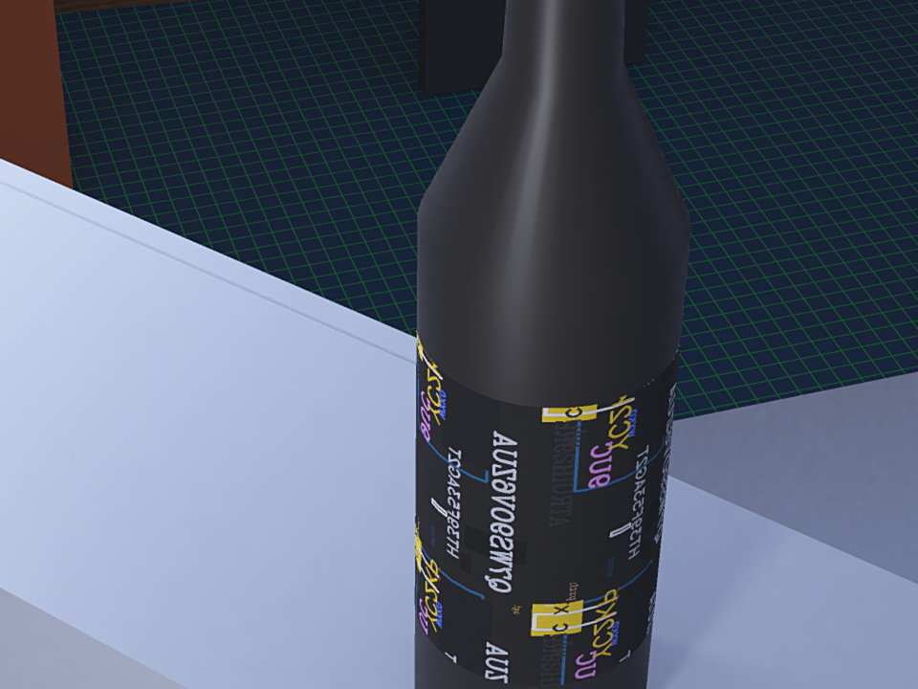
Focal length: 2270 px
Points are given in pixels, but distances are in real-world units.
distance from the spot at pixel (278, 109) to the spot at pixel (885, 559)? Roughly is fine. 2.2m
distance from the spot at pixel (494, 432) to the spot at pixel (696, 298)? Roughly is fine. 2.6m
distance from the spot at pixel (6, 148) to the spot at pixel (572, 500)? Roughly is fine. 2.8m
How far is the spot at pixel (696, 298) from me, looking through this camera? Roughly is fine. 3.2m
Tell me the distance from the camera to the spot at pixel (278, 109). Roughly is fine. 3.6m
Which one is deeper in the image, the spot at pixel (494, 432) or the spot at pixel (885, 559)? the spot at pixel (885, 559)
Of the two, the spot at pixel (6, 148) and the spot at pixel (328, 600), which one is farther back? the spot at pixel (6, 148)
